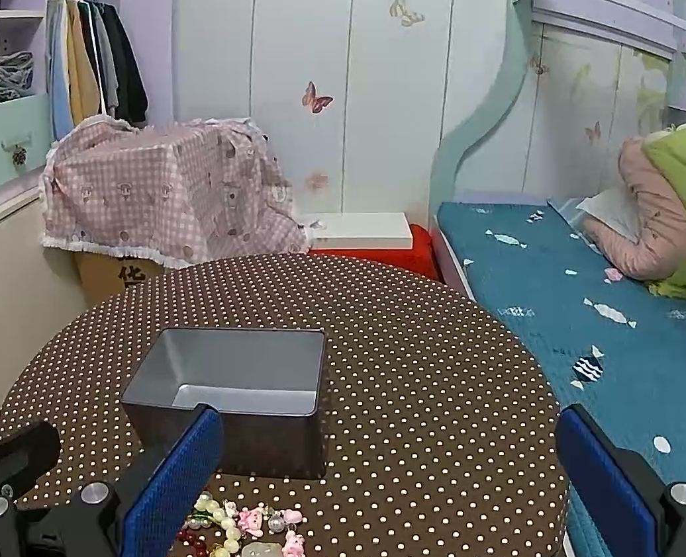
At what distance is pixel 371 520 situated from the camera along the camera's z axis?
0.773 ft

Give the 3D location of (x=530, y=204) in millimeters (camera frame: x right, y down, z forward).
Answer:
(829, -339, 1674)

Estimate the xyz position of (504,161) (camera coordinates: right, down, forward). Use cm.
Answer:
(68.4, -51.0, 160.9)

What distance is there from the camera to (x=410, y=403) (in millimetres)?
335

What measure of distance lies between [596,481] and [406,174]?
1.691m

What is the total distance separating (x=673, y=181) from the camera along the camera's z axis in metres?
0.947

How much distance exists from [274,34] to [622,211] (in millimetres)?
1488

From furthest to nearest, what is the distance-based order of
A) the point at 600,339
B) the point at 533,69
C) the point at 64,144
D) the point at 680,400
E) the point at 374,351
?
the point at 533,69 > the point at 64,144 > the point at 600,339 > the point at 680,400 > the point at 374,351

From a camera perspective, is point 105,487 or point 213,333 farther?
point 213,333

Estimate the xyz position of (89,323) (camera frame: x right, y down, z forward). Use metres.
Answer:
(-0.330, 0.053, 0.452)

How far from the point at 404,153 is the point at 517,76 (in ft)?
1.935

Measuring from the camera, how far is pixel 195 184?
1.089 metres

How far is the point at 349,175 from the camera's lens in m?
1.693

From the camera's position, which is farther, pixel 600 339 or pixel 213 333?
pixel 600 339

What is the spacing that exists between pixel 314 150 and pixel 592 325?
1.252 metres

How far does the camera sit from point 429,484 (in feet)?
0.848

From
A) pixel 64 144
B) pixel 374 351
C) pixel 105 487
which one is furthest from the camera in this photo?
pixel 64 144

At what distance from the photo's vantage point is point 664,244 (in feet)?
3.116

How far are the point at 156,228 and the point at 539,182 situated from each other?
1.533m

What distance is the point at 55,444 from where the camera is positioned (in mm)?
114

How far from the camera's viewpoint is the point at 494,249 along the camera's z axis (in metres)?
1.300

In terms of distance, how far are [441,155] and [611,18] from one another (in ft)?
3.411

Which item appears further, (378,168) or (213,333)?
(378,168)
